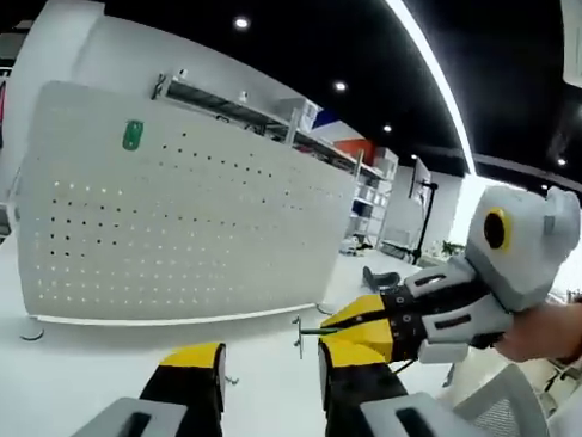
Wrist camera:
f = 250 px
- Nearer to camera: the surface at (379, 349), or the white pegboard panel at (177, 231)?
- The surface at (379, 349)
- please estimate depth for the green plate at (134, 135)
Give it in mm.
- 295 millimeters
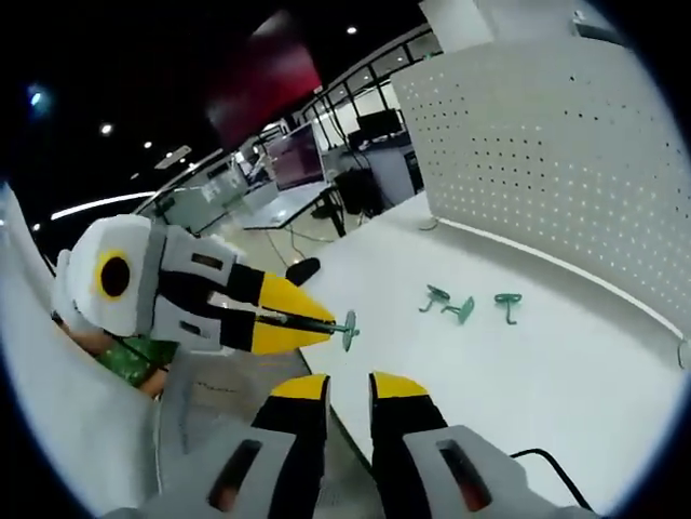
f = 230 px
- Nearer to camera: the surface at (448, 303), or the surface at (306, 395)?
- The surface at (306, 395)
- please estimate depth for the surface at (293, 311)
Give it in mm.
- 127 millimeters
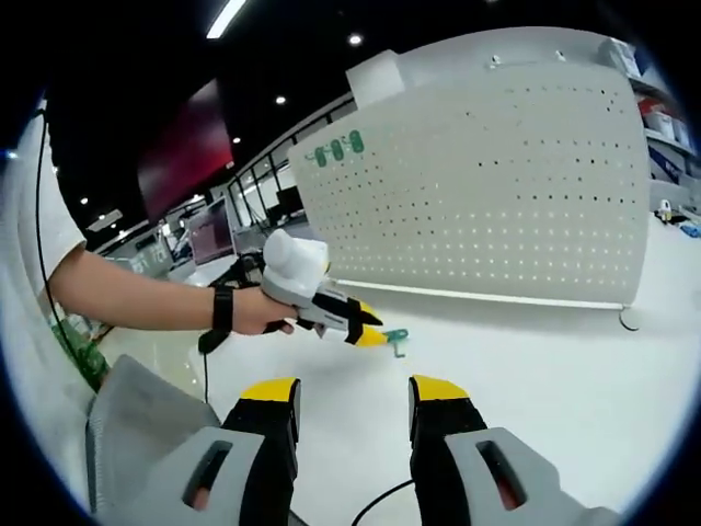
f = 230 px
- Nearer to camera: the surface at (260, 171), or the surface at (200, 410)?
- The surface at (200, 410)
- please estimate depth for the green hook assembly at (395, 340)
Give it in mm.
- 346 millimeters
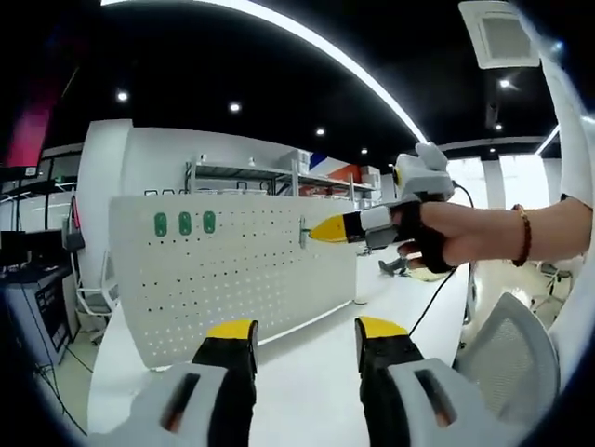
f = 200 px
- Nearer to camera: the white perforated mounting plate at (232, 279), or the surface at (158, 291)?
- The surface at (158, 291)
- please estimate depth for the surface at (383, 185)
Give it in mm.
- 5557 millimeters
